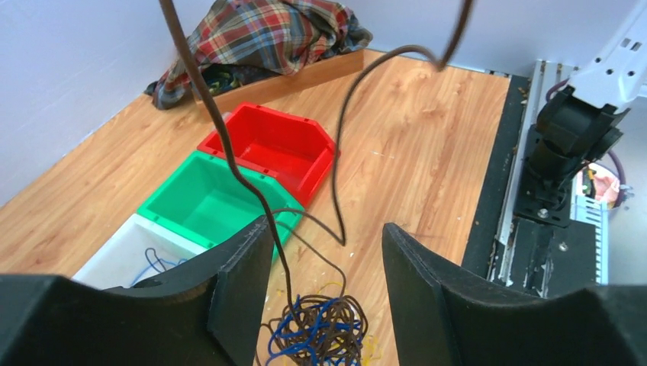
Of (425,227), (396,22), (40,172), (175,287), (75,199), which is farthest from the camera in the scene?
(396,22)

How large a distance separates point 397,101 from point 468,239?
1.000 feet

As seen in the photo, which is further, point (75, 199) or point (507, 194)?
point (75, 199)

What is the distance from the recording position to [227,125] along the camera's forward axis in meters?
0.52

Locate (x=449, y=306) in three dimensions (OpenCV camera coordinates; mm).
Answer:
(24, 24, 67)

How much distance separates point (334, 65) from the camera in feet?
2.19

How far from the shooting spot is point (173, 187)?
0.46 metres

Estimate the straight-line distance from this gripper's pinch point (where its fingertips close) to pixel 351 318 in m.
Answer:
0.28

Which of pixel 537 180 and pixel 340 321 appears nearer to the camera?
pixel 340 321

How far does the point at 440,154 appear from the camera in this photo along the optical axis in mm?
549

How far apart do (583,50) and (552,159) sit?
1.158ft

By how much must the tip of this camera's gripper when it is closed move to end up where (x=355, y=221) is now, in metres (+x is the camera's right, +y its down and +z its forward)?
(0.039, 0.033, 0.334)

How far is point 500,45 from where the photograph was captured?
27.56 inches

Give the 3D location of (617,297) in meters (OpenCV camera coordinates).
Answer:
(0.030, 0.012, 0.034)

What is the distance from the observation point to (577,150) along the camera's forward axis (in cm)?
40.5

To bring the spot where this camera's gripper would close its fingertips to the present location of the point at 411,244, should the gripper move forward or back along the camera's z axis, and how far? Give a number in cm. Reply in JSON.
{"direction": "back", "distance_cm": 3.7}

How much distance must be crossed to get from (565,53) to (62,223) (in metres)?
0.97

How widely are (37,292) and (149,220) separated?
0.43m

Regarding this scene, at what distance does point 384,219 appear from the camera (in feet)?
1.58

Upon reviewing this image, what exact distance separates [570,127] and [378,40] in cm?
53.6

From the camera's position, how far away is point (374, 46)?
830mm

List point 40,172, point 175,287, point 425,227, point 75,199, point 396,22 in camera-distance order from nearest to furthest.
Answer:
point 175,287 < point 425,227 < point 75,199 < point 40,172 < point 396,22

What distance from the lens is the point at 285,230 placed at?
443mm

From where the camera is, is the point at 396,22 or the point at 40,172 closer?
the point at 40,172

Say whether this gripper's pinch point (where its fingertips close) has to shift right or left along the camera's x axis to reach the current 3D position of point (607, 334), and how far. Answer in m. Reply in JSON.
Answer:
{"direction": "right", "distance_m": 0.029}

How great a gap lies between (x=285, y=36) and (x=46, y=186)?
490mm

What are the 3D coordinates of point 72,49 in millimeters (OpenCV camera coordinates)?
(-446, -237, 564)
